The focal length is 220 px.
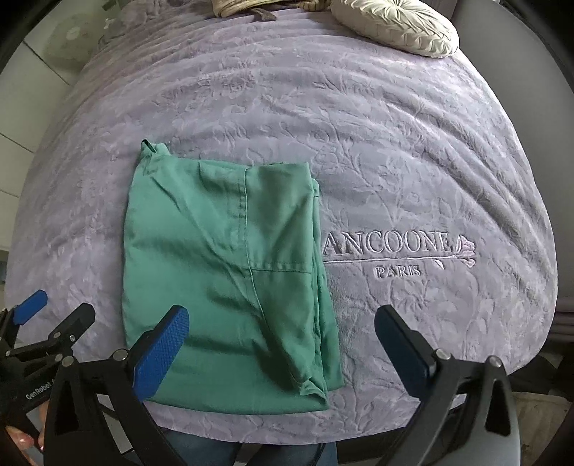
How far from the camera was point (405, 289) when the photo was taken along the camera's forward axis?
0.707 feet

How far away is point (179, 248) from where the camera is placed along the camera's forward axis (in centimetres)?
24.2

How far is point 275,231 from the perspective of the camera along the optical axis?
0.775 feet

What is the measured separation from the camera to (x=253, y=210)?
24.4cm

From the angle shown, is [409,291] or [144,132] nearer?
[409,291]

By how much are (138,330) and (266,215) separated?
21.2 centimetres

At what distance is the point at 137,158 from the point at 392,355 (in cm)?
37.7

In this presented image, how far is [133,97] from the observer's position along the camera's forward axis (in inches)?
12.08

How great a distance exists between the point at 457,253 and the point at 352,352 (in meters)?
0.18

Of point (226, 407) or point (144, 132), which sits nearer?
point (226, 407)

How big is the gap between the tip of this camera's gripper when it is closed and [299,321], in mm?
82

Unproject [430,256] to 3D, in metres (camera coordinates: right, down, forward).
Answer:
(0.175, 0.015, 0.218)

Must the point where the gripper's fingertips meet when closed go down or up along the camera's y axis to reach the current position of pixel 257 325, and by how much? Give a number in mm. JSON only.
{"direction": "down", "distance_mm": 49}

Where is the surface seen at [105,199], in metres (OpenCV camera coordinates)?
(-0.283, -0.070, 0.263)

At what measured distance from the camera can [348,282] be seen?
22.2cm

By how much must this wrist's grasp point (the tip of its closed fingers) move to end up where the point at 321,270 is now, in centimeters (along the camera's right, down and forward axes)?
(3.9, -0.9, 9.4)

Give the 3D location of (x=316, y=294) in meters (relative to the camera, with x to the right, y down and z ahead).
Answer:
(0.034, 0.051, 0.213)

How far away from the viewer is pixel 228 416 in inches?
7.38

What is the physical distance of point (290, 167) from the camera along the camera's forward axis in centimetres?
25.0

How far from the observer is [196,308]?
227 mm

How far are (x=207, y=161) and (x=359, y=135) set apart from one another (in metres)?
0.20

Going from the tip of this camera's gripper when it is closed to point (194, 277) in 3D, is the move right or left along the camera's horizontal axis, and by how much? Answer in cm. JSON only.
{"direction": "left", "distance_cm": 10.2}

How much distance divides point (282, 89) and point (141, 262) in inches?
12.44

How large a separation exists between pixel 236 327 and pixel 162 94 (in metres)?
0.42

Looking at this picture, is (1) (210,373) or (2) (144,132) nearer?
(1) (210,373)
